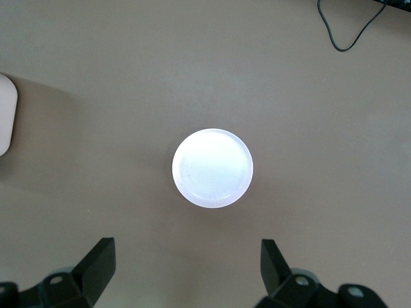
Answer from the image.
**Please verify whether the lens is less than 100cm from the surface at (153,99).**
Yes

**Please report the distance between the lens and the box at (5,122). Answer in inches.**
21.7

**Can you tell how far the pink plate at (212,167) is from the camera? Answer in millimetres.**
587

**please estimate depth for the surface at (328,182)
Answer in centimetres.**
59.1

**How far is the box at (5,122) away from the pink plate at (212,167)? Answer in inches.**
18.8

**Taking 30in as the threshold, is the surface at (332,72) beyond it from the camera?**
No

